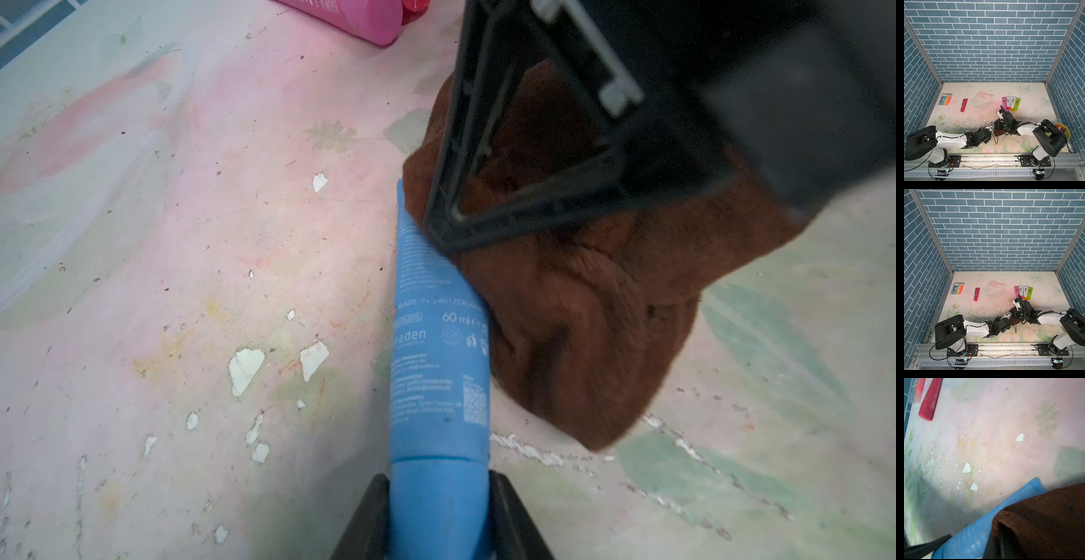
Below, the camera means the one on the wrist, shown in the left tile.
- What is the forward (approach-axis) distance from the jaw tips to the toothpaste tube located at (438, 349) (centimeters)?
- 1.1 cm
